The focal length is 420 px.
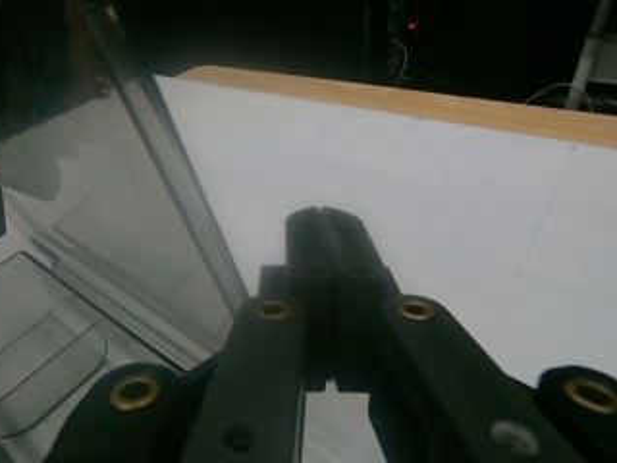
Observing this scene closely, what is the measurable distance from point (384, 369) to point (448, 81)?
5.718 ft

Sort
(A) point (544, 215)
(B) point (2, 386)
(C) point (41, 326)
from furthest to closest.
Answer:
(A) point (544, 215) > (C) point (41, 326) > (B) point (2, 386)

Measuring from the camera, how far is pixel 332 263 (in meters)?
0.085

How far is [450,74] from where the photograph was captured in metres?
1.603

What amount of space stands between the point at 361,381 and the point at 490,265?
7.06 inches

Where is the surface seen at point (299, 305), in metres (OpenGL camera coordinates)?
(-0.002, -0.013, -0.074)

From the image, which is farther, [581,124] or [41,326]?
[581,124]

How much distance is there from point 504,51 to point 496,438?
64.33 inches

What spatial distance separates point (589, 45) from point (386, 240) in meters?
1.493

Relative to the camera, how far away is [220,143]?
38.1cm

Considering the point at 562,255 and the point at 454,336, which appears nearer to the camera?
the point at 454,336

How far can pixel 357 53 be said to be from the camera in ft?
5.030

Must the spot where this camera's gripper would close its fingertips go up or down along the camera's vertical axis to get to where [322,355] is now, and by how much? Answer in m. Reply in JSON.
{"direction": "down", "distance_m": 0.018}

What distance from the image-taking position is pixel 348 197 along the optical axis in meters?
0.296

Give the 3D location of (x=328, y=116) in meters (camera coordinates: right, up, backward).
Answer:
(0.019, 0.109, -0.398)

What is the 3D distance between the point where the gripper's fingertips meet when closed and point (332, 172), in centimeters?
21.7

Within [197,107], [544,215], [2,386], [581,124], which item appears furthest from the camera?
[197,107]

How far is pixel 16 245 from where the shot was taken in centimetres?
29.0

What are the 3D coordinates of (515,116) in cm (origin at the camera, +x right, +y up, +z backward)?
(18.9, 10.5, -39.1)

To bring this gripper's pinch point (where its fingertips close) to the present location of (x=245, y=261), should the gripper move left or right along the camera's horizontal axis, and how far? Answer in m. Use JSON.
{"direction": "left", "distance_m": 0.041}

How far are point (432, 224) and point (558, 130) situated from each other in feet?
0.611

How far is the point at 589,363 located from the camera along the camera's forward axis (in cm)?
18.5

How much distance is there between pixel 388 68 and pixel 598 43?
2.199ft

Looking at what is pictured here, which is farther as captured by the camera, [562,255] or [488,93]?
[488,93]

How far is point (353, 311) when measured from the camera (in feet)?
0.258

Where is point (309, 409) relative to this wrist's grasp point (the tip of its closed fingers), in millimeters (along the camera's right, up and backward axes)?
(-3, -70, -66)

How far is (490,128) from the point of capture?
14.60 inches
